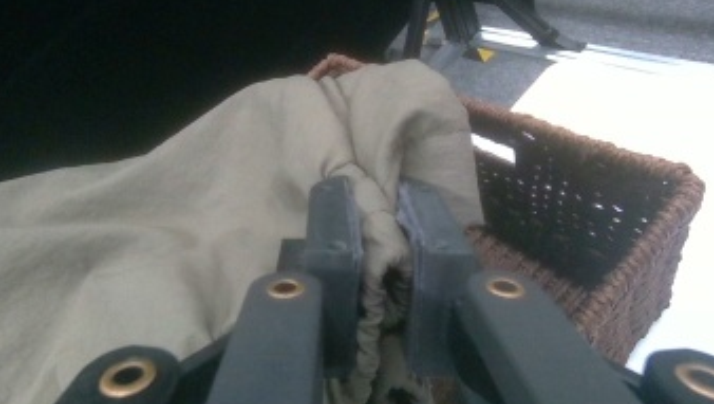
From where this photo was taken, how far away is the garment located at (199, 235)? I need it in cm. roughly 15.7 cm
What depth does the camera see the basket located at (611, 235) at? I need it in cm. roughly 26.7 cm
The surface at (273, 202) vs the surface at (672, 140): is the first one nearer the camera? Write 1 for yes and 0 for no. 1
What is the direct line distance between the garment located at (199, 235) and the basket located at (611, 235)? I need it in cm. roughly 22.6 cm
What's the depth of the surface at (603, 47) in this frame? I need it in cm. roughly 126.0 cm
